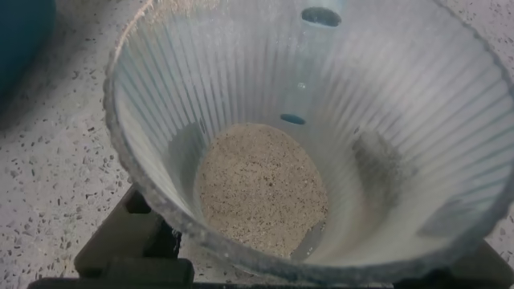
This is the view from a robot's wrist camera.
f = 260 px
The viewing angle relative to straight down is 22 degrees.
